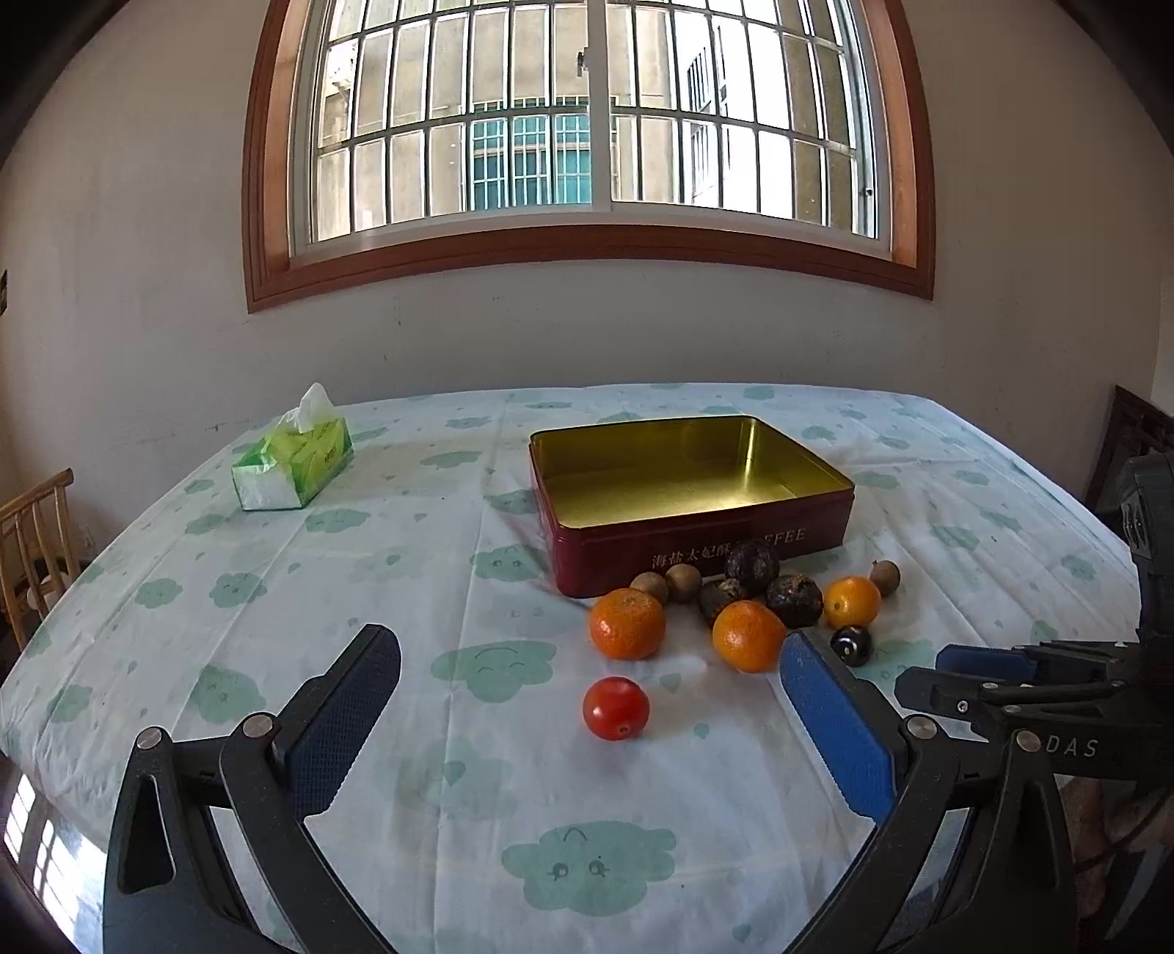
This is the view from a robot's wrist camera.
If you measured both the red tomato near (613, 704) and the orange near (625, 624), which would turn out narrower? Answer: The red tomato
relative to the cloth near (483, 823), is the black fruit near (797, 601) left or right in the picture? Answer: Right
The cloth near (483, 823) is where the black fruit near (797, 601) needs to go. Does it have to move closer to the camera or farther from the camera? Answer: Closer
Going from the cloth near (483, 823) to the orange near (625, 624), what are the camera-frame left/right, up/down and forward/back distances? Answer: Right: 6 cm / up: 7 cm / forward: 8 cm
